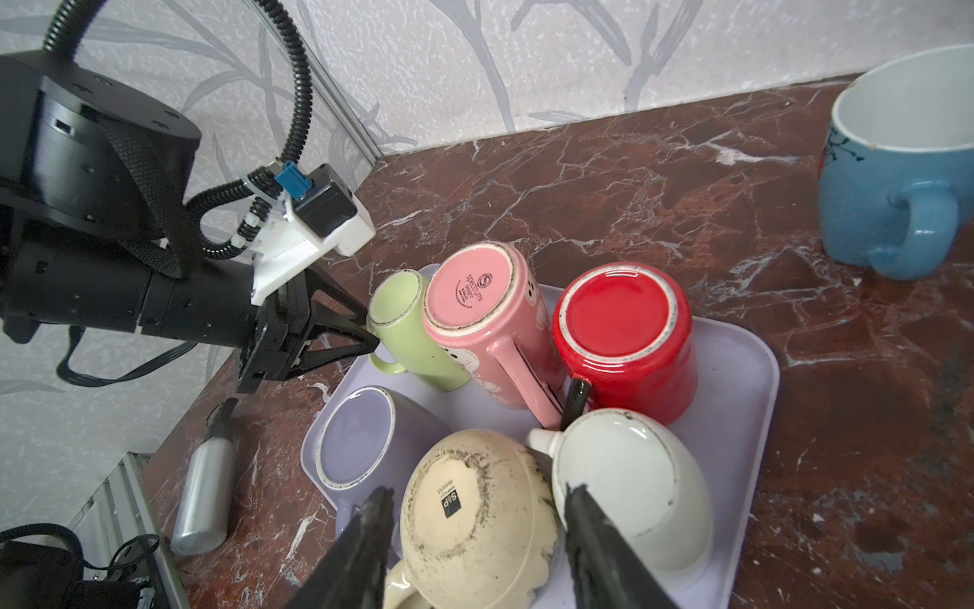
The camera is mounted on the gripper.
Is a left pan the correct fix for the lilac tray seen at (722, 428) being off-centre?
no
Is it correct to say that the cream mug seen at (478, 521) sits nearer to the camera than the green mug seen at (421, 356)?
yes
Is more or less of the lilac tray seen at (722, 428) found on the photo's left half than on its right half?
less
